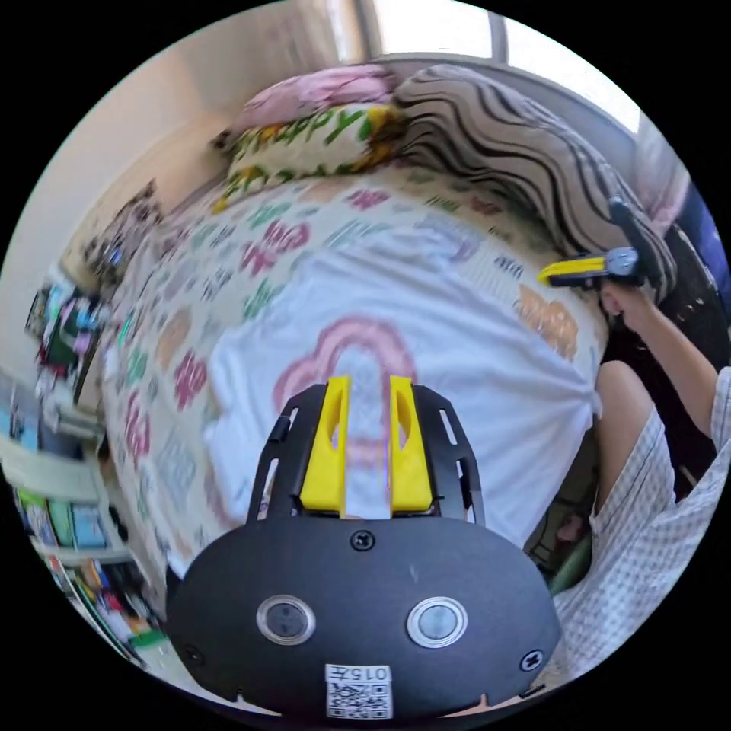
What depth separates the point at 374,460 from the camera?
31.7 centimetres

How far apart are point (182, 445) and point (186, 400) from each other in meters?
0.106

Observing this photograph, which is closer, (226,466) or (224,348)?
(226,466)

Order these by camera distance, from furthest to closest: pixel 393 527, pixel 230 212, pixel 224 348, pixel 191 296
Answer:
pixel 230 212 > pixel 191 296 > pixel 224 348 > pixel 393 527

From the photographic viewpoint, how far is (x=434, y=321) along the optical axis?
1.243 ft

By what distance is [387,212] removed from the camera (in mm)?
506

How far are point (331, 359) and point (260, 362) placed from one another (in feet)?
0.496

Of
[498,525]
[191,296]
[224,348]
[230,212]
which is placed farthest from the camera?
[230,212]

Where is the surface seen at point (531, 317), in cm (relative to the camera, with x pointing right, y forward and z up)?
(34.5, 36.8, 12.0)

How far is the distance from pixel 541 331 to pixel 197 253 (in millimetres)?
1135

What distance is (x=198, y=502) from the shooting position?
0.317 meters

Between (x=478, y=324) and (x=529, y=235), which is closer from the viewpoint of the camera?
(x=478, y=324)

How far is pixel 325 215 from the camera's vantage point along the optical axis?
52.9 centimetres

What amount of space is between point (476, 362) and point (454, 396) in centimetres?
7.4

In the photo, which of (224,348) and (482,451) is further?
(224,348)

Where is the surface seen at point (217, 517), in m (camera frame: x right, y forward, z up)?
(-0.304, 0.305, -0.287)

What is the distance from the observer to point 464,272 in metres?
0.412

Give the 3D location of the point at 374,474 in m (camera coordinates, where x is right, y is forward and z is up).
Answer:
(0.008, 0.311, -0.155)

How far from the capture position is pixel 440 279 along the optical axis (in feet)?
1.340

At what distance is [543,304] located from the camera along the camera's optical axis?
37.5 cm

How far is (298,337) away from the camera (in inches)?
15.65

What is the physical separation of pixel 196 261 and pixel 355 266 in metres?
0.667

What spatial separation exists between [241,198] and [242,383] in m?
0.951
